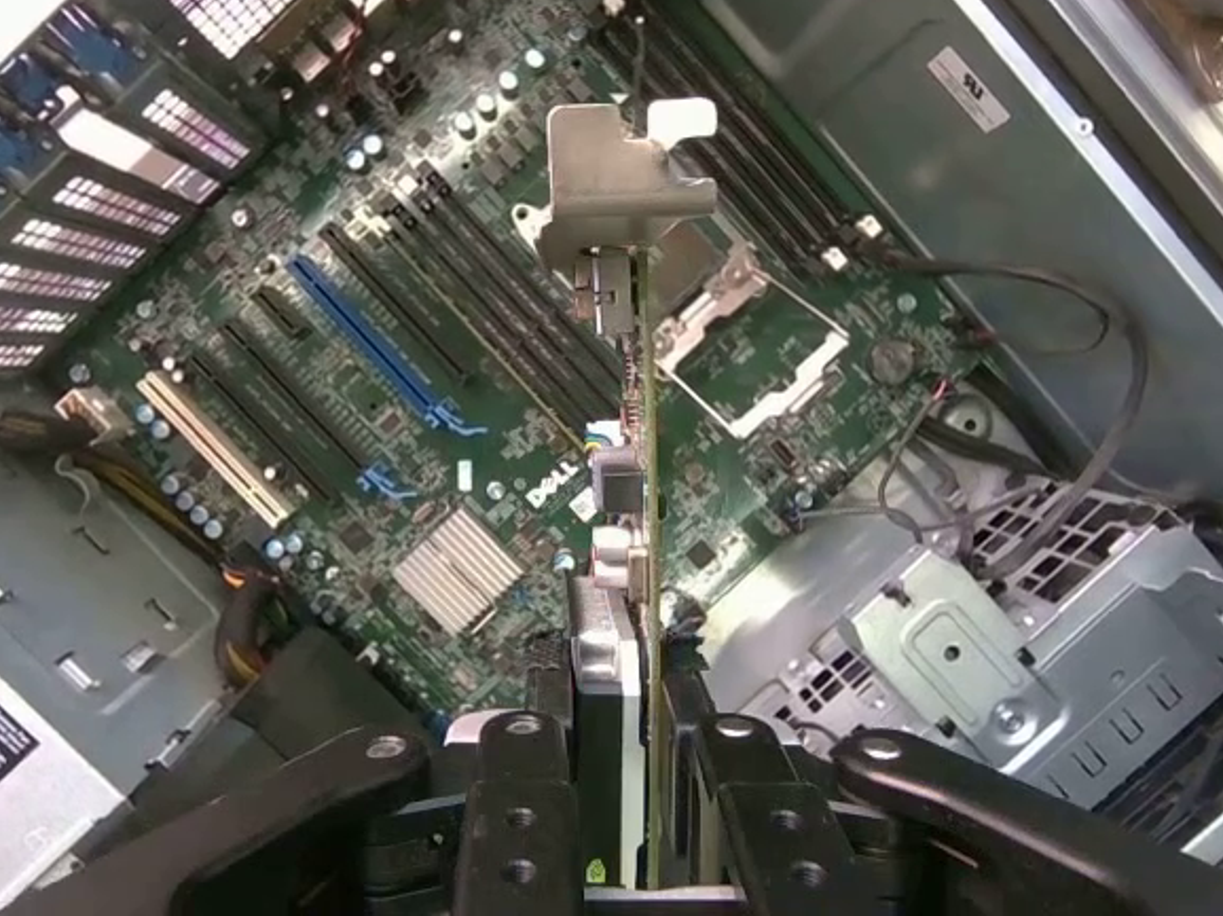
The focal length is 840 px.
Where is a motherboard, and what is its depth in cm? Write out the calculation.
Position in the image: (352, 371)
Opposite edges: (281, 88), (742, 576)
Span in pixels = sqrt((742 - 281)^2 + (576 - 88)^2) = 671 px
True span: about 29.6 cm
Depth = focal length * true span / span in pixels = 840 * 29.6 / 671 = 37.1 cm
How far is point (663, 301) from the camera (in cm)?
37.1
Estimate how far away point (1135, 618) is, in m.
0.310
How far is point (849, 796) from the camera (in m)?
0.102
